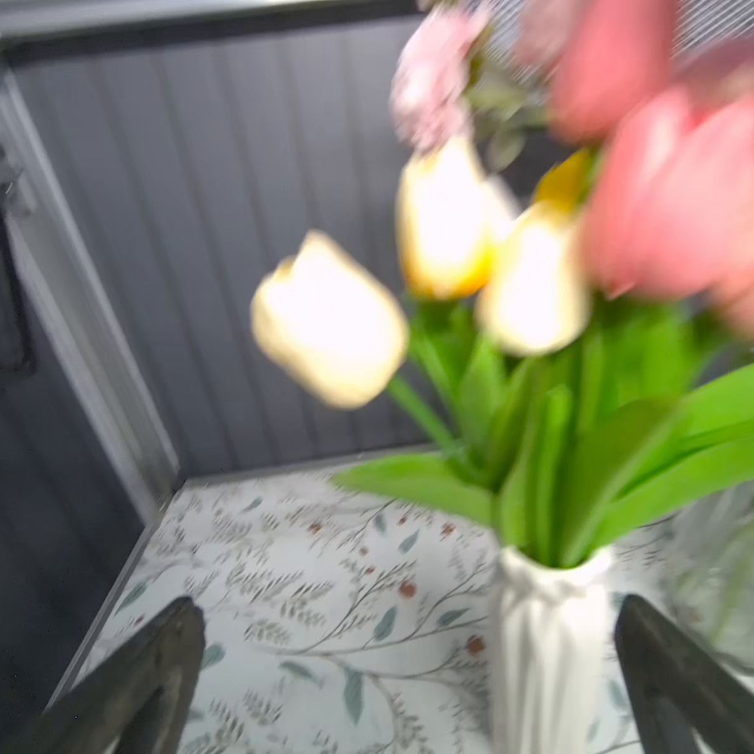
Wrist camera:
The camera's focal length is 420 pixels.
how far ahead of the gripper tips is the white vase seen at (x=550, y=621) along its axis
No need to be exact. Still 6 cm.
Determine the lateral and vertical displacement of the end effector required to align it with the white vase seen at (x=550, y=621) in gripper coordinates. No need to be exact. The alignment correction needed for the white vase seen at (x=550, y=621) in the gripper's frame is 6 cm right and 9 cm down.
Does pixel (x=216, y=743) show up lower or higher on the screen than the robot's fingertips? Pixel (x=216, y=743) is lower in the 2D image.
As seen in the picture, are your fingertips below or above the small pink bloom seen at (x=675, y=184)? In the picture, the fingertips are below the small pink bloom seen at (x=675, y=184).
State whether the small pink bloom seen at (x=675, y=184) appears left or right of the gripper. Easy: right.
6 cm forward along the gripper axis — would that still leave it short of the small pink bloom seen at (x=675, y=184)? No
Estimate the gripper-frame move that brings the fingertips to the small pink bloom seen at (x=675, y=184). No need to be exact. Using the gripper's own axes, the move from the fingertips to the small pink bloom seen at (x=675, y=184) is 6 cm right, 8 cm up and 4 cm forward.
